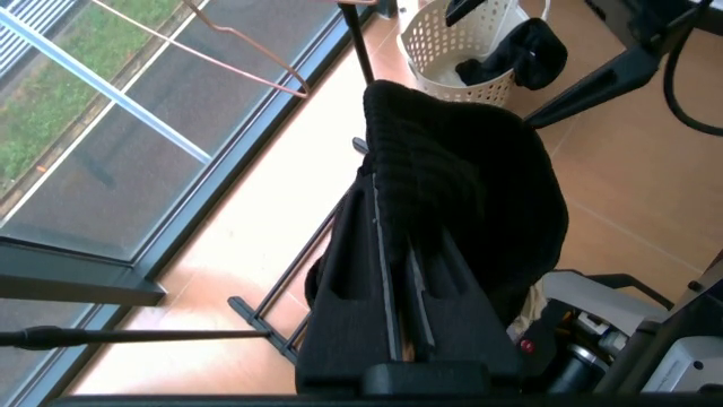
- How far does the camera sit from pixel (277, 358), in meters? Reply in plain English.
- The camera is 1.26 metres from pixel (277, 358).
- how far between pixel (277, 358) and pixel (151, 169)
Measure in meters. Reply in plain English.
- I get 0.77 metres.
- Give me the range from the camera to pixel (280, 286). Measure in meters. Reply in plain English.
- 1.33 metres.
